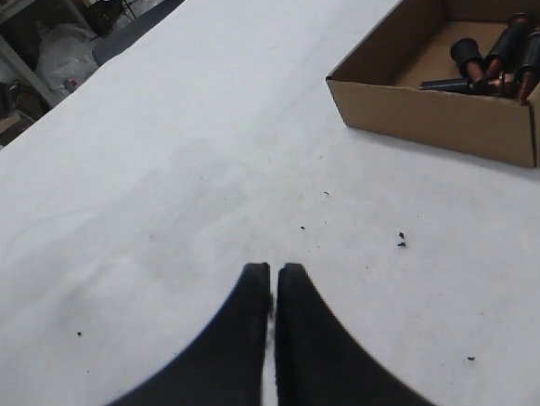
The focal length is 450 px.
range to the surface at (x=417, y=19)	39.6 centimetres
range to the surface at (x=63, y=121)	66.4 centimetres
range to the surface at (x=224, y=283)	32.0 centimetres
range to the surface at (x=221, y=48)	58.8 centimetres
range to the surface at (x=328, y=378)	7.1 centimetres
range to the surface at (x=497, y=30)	36.9 centimetres
